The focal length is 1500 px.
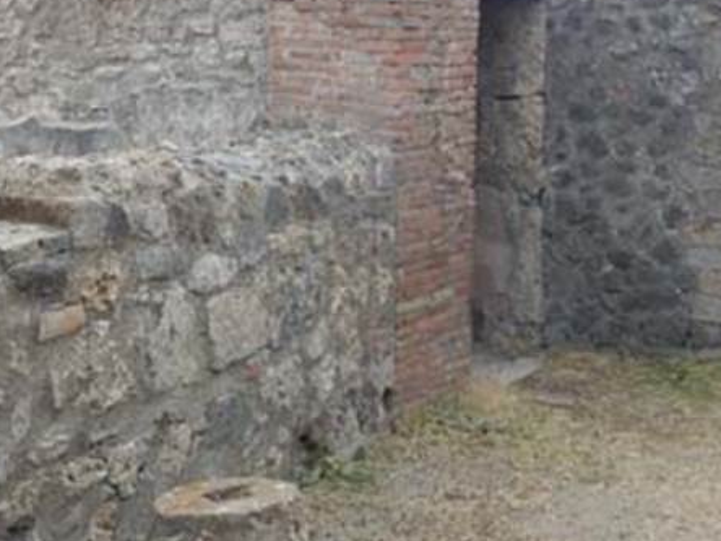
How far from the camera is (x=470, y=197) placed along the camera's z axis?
8.56 metres

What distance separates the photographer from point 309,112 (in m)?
7.79

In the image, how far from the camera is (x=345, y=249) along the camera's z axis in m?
7.26

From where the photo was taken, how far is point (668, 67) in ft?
31.4

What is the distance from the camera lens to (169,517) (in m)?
4.74

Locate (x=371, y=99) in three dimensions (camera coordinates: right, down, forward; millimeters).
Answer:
(54, -879, 7702)

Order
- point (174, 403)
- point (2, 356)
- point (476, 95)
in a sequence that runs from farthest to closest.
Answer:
point (476, 95) > point (174, 403) > point (2, 356)

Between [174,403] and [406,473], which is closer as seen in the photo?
[174,403]

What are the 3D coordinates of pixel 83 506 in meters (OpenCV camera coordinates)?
(-0.97, 0.82, 5.27)

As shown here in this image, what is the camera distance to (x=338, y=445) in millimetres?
7117

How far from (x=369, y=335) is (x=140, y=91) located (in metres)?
1.95

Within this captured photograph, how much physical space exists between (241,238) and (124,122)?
227cm

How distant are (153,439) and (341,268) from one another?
1823 millimetres

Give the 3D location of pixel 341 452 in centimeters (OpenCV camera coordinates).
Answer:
(-9, 86, 714)

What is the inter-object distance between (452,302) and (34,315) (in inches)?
148

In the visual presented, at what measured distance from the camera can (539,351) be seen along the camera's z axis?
32.1ft

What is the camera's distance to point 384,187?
7612 mm

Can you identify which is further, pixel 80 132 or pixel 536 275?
pixel 536 275

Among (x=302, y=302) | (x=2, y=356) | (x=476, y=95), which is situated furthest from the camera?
(x=476, y=95)

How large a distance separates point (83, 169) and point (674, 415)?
407 cm

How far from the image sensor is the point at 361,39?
25.0 ft

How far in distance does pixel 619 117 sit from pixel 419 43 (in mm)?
2350

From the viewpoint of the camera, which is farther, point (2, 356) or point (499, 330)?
point (499, 330)
